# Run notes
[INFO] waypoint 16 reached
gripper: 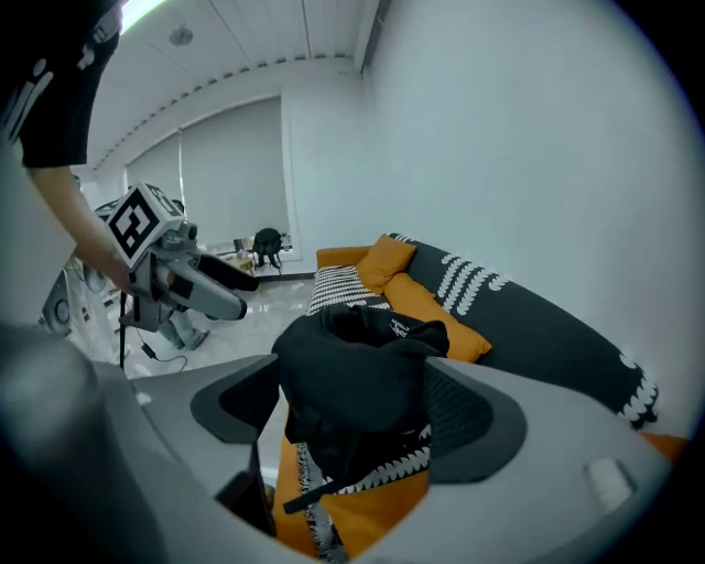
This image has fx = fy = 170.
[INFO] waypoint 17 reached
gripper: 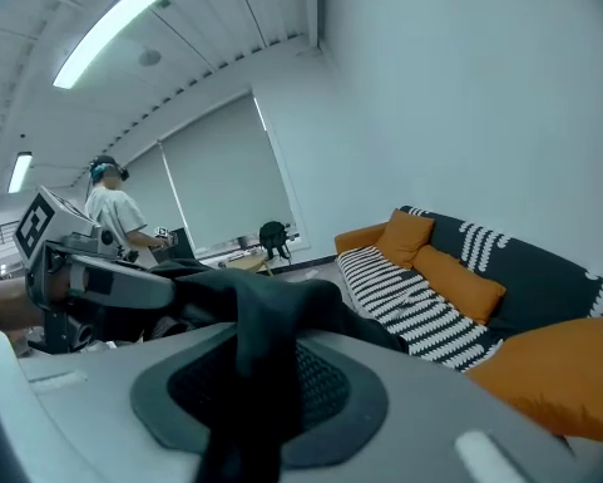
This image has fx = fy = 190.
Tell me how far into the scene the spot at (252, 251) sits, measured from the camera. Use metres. 2.19 m
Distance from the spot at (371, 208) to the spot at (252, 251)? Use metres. 1.52 m
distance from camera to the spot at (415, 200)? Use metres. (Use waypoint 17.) 1.39 m
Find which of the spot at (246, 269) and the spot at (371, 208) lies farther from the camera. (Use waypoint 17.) the spot at (371, 208)
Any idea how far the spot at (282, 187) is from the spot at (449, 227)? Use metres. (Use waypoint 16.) 2.01 m
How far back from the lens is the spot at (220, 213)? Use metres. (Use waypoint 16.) 1.94 m
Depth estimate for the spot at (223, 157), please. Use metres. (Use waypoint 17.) 2.39 m
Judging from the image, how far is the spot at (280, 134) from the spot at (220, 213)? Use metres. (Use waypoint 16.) 1.34 m
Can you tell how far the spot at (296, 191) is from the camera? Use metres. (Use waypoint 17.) 2.31 m
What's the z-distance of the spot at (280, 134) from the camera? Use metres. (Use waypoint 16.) 1.60 m
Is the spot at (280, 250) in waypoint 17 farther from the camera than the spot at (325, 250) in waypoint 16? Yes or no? yes
